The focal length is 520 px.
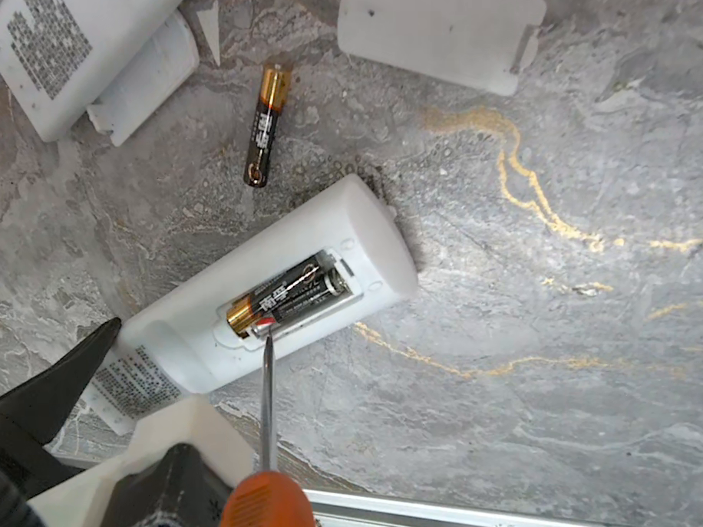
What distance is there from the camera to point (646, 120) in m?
0.17

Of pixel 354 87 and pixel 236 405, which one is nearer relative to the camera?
pixel 354 87

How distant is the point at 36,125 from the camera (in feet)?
0.70

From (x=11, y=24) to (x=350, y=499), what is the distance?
26.7 centimetres

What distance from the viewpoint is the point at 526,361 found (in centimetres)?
21.7

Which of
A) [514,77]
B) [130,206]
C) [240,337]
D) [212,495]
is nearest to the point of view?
[212,495]

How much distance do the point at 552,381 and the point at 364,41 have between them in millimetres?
140

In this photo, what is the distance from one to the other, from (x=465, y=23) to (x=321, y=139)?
61mm

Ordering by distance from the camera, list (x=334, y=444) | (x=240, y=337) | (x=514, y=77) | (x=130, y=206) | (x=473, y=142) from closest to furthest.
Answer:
(x=514, y=77), (x=473, y=142), (x=240, y=337), (x=130, y=206), (x=334, y=444)

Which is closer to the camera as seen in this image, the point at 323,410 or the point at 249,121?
the point at 249,121

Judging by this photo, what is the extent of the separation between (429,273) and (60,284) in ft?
0.69

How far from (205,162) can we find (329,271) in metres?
0.07

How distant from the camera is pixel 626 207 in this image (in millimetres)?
186

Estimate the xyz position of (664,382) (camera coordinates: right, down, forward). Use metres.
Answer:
(0.110, 0.042, 0.205)

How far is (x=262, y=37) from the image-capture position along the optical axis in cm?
19.4

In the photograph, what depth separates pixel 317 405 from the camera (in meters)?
0.26

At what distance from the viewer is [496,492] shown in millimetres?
247

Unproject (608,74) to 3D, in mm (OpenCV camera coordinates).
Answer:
(72, -51, 173)

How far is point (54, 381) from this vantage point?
0.18m

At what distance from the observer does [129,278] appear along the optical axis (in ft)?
0.85

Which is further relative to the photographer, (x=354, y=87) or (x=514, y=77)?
(x=354, y=87)

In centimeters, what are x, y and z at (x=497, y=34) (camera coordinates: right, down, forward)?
(4.0, -6.1, 16.6)

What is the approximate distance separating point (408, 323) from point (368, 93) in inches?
3.45
